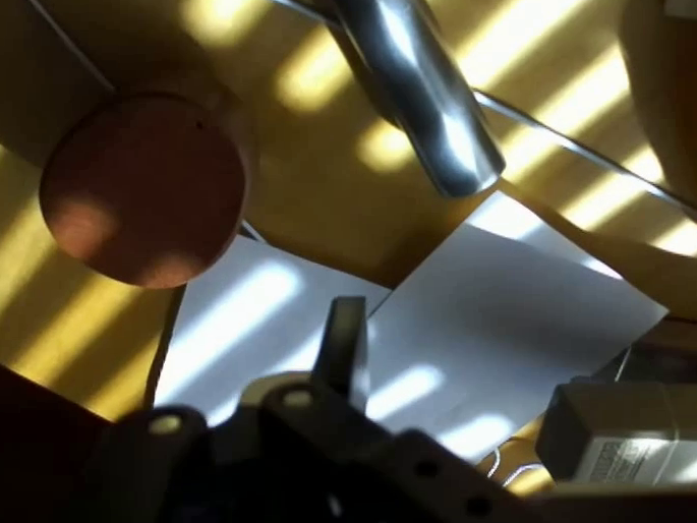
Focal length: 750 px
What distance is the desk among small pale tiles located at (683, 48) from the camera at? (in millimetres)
192 mm
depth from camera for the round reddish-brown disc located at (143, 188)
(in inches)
8.3 in
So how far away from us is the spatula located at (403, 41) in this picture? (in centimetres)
18.5 cm
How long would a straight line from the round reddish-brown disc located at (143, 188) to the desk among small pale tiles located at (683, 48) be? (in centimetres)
15.2 cm
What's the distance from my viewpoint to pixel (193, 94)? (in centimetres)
20.1 cm
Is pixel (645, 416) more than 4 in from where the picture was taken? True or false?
true
